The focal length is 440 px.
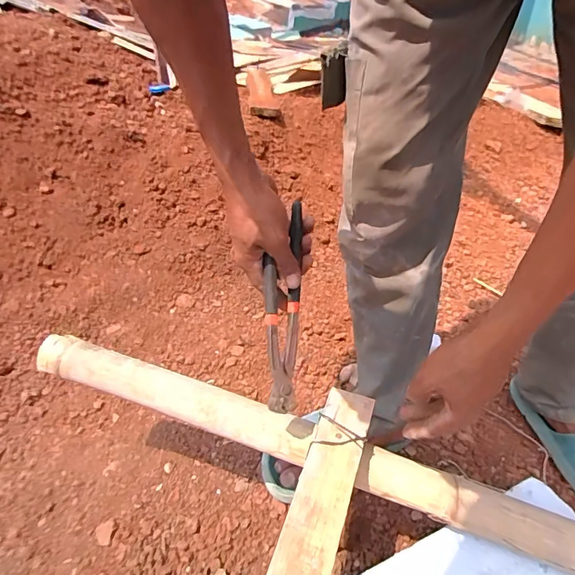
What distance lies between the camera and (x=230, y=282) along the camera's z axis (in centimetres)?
104.7

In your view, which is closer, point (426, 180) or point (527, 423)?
point (426, 180)

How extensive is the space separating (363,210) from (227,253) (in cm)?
61.0

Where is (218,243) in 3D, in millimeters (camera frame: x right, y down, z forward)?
(-166, -108, 1092)

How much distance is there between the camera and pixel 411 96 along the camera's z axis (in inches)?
17.53

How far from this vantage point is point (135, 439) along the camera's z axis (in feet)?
2.48

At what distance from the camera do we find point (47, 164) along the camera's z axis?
50.37 inches

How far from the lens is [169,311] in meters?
0.97

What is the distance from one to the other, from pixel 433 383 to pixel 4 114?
57.96 inches

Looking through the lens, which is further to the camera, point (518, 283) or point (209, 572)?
point (209, 572)

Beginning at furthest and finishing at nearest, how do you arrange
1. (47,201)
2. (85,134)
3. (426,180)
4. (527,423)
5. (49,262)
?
(85,134) > (47,201) > (49,262) > (527,423) > (426,180)

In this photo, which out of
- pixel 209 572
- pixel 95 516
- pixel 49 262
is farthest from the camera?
pixel 49 262

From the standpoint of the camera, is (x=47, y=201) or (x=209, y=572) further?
(x=47, y=201)

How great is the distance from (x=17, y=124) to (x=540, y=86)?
7.771ft

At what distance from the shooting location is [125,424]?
0.78 m

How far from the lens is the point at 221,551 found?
618 millimetres

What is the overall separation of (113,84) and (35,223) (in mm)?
793

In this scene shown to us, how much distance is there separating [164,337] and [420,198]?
61.2 centimetres

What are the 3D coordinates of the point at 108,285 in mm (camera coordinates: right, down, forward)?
(-394, -4, 998)

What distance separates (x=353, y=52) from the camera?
1.544 ft

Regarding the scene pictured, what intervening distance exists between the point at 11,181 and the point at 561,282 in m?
1.31

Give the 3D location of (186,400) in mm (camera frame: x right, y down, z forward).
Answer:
(-121, 136, 539)

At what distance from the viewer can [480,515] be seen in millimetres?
481
